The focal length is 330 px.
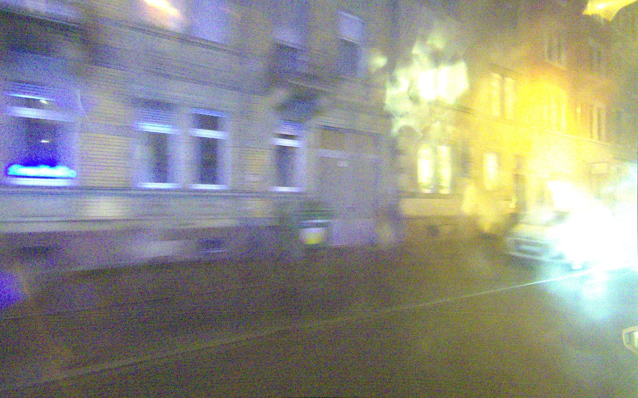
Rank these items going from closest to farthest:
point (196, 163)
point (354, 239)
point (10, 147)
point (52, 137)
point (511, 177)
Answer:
point (10, 147) < point (52, 137) < point (196, 163) < point (354, 239) < point (511, 177)

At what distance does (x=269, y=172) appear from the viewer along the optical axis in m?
9.13

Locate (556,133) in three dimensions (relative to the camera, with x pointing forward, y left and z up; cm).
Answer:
(1729, -1240, 347)

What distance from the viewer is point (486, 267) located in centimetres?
799

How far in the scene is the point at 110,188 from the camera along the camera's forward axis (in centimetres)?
716

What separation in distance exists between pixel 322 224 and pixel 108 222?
194 inches

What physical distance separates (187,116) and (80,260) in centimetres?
386

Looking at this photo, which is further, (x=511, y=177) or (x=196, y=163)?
(x=511, y=177)

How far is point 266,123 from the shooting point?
9.10m

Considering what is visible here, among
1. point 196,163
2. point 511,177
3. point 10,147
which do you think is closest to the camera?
point 10,147

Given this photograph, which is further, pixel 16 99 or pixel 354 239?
pixel 354 239

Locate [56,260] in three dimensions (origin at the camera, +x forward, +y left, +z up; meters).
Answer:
(6.61, 5.34, -1.15)

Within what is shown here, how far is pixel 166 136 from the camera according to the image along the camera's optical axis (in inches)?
326

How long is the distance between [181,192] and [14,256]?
3300 millimetres

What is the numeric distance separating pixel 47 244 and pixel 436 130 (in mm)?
12037

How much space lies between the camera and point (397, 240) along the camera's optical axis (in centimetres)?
1127

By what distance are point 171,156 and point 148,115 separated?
3.54 ft

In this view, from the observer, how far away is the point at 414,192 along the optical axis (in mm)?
11738

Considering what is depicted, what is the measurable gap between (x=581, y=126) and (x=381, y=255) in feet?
57.1

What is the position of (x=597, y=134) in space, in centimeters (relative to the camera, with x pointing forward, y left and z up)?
(1995, -1683, 392)

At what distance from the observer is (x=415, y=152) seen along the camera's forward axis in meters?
11.9

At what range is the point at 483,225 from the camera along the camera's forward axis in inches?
550

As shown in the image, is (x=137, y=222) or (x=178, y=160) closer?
(x=137, y=222)
